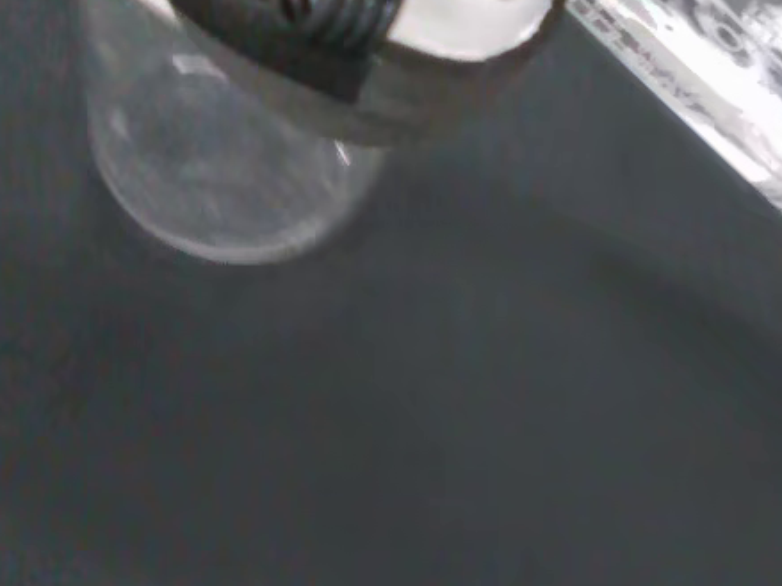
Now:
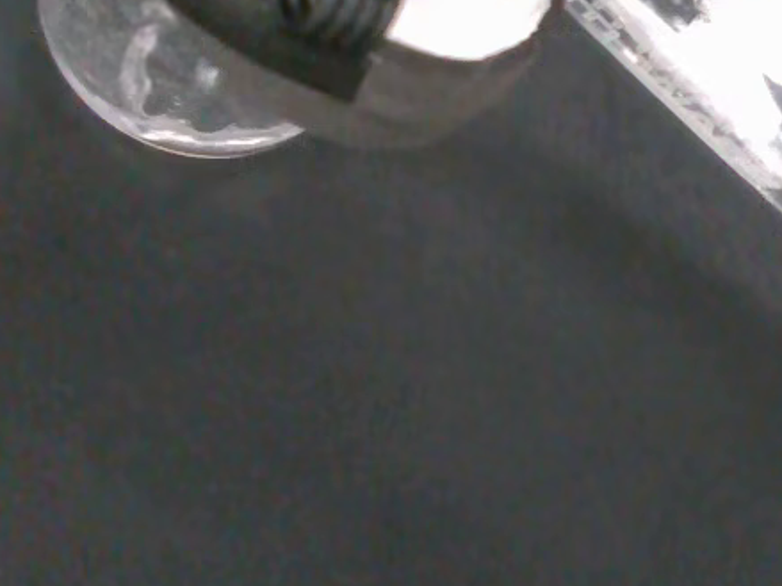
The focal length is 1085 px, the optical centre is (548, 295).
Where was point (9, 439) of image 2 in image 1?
[98, 533]
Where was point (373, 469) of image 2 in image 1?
[430, 533]
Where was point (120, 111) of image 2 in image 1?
[178, 230]
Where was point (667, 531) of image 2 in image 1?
[723, 571]
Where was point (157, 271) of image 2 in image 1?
[219, 369]
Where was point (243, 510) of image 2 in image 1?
[313, 581]
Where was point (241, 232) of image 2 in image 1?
[291, 326]
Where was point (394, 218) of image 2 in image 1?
[430, 299]
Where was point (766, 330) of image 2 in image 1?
out of view
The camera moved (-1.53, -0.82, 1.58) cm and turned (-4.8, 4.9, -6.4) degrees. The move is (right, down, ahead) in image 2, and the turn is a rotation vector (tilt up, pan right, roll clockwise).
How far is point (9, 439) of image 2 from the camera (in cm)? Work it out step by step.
In image 1: (98, 533)
Lens distortion: small
Corrected for the turn = (98, 533) rotated by (4.8, -4.9, 6.4) degrees = (-28, 389)
Parallax in y = 389 - 439 = -50 px
Pixels from centre = 389 - 295 = 94 px
Depth = (focal length * move down - pixels from centre * move ahead) / parallax = (1085 * (-0.82) - 94 * 1.58) / (-50) = (-889.7 - 148.52) / (-50) = -1038.22 / (-50) = 20.8 cm
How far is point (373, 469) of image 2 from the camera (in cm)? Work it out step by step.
In image 1: (430, 533)
Lens distortion: small
Corrected for the turn = (430, 533) rotated by (4.8, -4.9, 6.4) degrees = (317, 422)
Parallax in x = 317 - 373 = -56 px
Pixels from centre = 317 - 548 = -231 px
Depth = (focal length * move right - pixels from centre * move ahead) / parallax = (1085 * (-1.53) - (-231) * 1.58) / (-56) = (-1660.05 - (-364.98)) / (-56) = -1295.07 / (-56) = 23.1 cm
